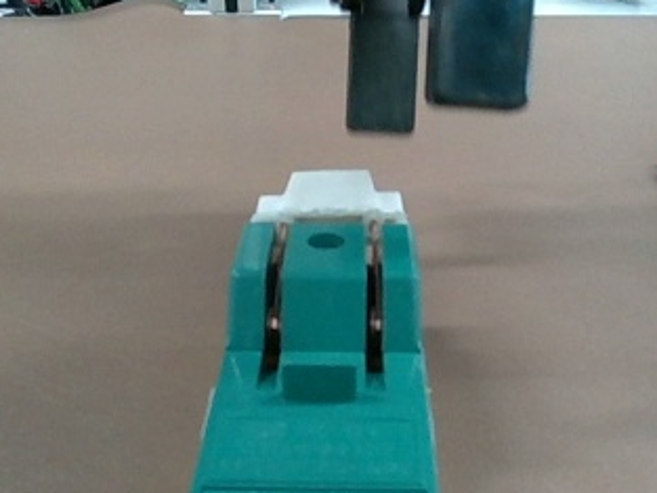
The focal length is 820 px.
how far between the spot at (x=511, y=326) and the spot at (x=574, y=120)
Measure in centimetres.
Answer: 22.5 centimetres
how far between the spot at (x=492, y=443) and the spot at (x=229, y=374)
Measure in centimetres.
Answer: 7.0 centimetres
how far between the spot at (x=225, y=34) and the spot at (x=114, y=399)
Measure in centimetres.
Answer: 46.2 centimetres
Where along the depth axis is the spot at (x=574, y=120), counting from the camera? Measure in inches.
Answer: 17.2 inches
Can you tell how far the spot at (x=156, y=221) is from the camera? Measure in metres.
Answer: 0.317 metres
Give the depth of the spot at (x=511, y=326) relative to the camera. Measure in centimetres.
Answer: 24.6 centimetres
